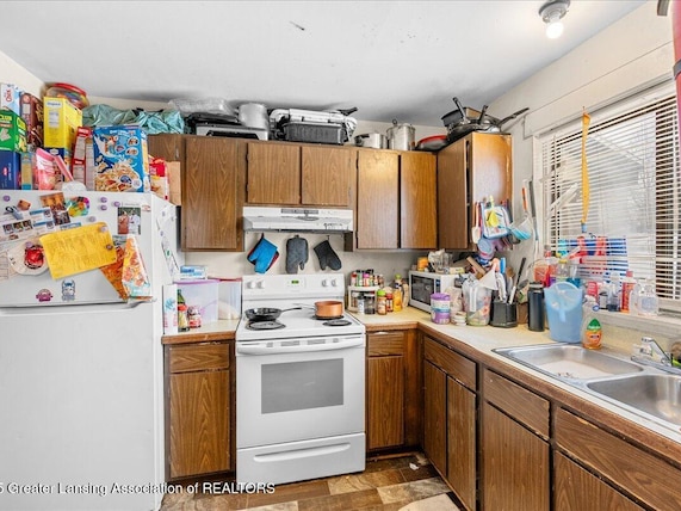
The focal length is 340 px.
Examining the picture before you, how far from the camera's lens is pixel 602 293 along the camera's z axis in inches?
63.9

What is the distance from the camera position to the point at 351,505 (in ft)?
5.86

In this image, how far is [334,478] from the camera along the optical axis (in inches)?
79.0

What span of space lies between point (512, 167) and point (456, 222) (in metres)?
0.53

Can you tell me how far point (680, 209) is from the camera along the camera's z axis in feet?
4.54

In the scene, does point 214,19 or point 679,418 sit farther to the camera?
point 214,19

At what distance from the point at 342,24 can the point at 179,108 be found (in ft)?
4.29

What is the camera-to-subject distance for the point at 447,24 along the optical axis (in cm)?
161

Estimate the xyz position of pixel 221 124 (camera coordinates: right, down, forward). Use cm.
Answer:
(-82, -90, 235)

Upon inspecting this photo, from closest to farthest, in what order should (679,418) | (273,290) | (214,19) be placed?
(679,418), (214,19), (273,290)

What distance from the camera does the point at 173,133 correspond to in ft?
7.49

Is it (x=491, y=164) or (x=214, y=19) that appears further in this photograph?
(x=491, y=164)

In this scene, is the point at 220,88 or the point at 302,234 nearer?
the point at 220,88

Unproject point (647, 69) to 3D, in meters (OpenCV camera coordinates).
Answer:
(1.36, -0.82, 1.45)

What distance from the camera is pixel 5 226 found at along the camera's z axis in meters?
1.57

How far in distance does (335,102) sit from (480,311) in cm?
176

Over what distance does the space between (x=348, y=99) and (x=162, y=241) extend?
1.58m

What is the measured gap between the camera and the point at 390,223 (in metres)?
2.58

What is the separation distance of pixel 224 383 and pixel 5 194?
1387 mm

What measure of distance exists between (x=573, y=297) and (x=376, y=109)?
1.87 meters

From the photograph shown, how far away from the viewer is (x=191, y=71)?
6.78 ft

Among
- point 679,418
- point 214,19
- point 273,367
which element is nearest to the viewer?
point 679,418

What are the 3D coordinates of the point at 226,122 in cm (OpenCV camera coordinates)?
(-79, -92, 235)
